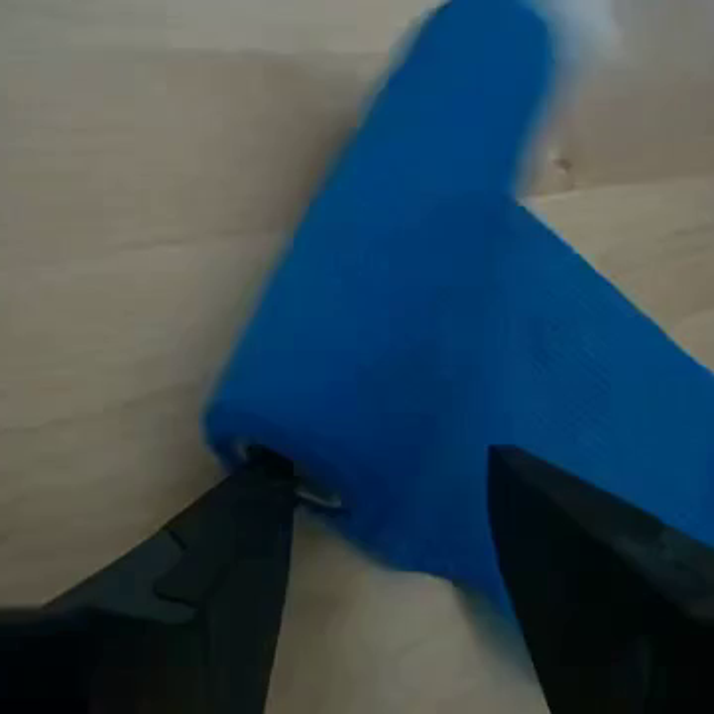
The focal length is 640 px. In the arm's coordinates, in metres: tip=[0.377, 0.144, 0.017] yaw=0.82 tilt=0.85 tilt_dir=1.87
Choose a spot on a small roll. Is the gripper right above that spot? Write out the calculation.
Small roll: pixel (375, 377)
Where the gripper would land: (373, 479)
Offset right in the image ≈ -0.002 m
Offset up in the image ≈ 0.018 m
Image right, in the arm's axes = (cos(yaw), sin(yaw)) = (cos(0.82), sin(0.82)) = (0.682, 0.731)
Image up, in the arm's axes = (-sin(yaw), cos(yaw)) = (-0.731, 0.682)
Move = offset right * image right + offset up * image up = -0.002 * (0.682, 0.731) + 0.018 * (-0.731, 0.682) = (-0.015, 0.011) m
Goal = tip + move = (0.377, 0.144) + (-0.015, 0.011) = (0.362, 0.155) m
Distance to move = sqrt((-0.015)^2 + 0.011^2) = 0.019 m
Lined up (within 0.02 m)? 0.019 < 0.02, so yes
